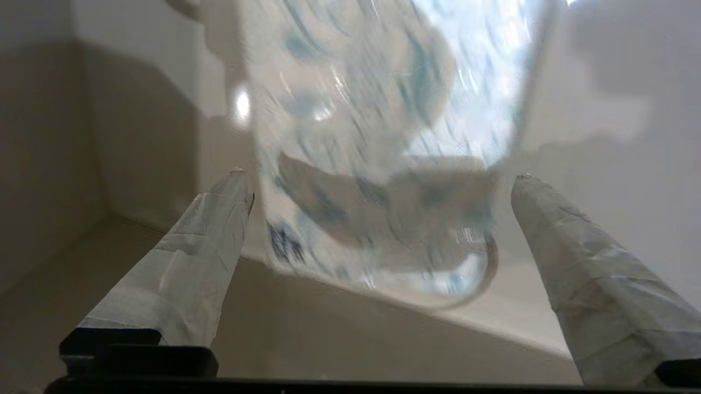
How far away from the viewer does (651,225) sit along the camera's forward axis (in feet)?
0.651

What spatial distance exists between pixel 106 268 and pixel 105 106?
9.5 cm

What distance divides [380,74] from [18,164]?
0.177 m

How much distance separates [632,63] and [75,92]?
10.96 inches

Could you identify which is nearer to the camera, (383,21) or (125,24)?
(383,21)

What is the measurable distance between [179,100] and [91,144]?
5.9 centimetres

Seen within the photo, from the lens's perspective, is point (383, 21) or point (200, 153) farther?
point (200, 153)

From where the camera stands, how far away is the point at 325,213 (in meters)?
0.187

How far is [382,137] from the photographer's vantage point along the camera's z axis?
0.542 ft

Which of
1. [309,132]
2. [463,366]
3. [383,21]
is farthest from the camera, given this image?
[463,366]

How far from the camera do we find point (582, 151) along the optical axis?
186mm

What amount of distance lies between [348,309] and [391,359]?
40 millimetres

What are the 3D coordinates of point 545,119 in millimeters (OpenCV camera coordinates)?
(99, -43, 182)

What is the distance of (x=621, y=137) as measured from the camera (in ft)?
0.589

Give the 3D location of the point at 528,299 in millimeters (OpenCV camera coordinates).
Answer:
(117, 64, 235)

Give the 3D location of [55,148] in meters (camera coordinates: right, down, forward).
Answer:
(-0.156, -0.029, 0.187)

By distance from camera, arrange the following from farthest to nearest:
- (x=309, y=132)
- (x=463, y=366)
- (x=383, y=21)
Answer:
1. (x=463, y=366)
2. (x=309, y=132)
3. (x=383, y=21)

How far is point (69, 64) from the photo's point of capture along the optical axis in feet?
0.597

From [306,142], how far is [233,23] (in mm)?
75

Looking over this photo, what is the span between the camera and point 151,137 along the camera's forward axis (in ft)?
0.714

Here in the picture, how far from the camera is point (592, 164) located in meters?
0.188

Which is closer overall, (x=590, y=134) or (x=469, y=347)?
(x=590, y=134)

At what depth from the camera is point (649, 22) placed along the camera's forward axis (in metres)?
0.155
